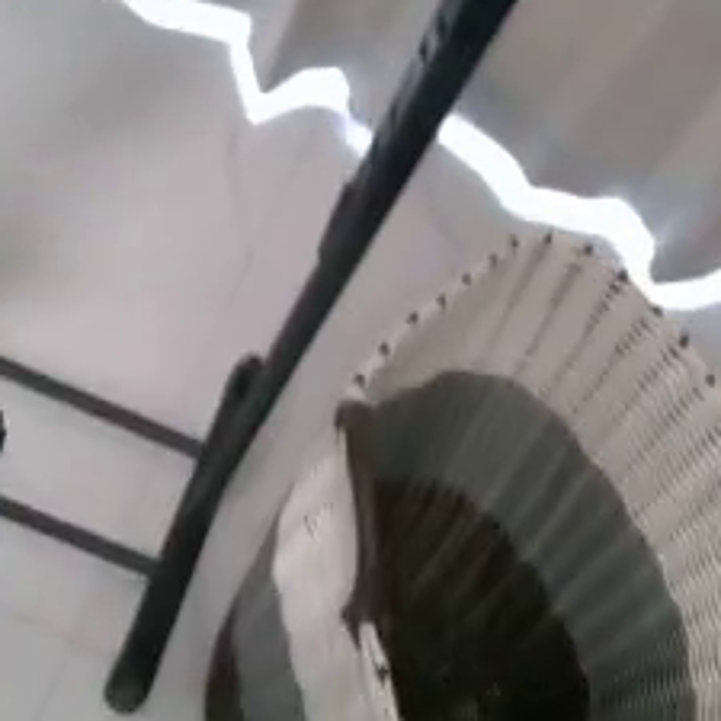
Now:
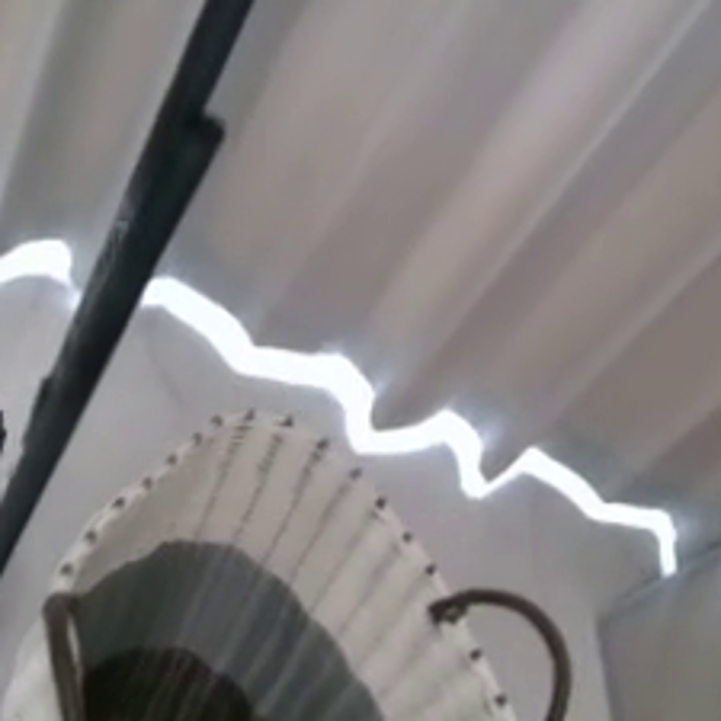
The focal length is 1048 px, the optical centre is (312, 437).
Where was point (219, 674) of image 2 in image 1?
[485, 512]
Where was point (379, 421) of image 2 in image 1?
[659, 273]
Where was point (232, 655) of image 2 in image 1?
[501, 492]
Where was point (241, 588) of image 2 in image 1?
[518, 423]
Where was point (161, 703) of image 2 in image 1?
[424, 535]
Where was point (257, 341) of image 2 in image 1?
[535, 181]
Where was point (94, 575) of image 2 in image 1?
[382, 390]
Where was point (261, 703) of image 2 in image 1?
[526, 544]
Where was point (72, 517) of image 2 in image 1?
[340, 350]
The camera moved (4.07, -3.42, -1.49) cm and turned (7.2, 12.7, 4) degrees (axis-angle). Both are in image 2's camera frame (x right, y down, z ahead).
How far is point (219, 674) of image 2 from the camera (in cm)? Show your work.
In image 1: (485, 512)
Lens distortion: small
Without the rotation = (485, 512) rotated by (-7.2, -12.7, -4) degrees = (261, 641)
Parallax in x = 261 - 219 = 42 px
Pixels from centre = 261 - 312 = -51 px
Depth = (focal length · move right - pixels from centre · move ahead) / parallax = (1048 · 4.07 - (-51) · (-1.49)) / 42 = (4265.36 - 75.99) / 42 = 4189.37 / 42 = 99.7 cm
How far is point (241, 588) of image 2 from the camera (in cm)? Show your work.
In image 1: (518, 423)
Lens distortion: small
Without the rotation = (518, 423) rotated by (-7.2, -12.7, -4) degrees = (287, 549)
Parallax in x = 287 - 241 = 46 px
Pixels from centre = 287 - 312 = -25 px
Depth = (focal length · move right - pixels from centre · move ahead) / parallax = (1048 · 4.07 - (-25) · (-1.49)) / 46 = (4265.36 - 37.25) / 46 = 4228.11 / 46 = 91.9 cm
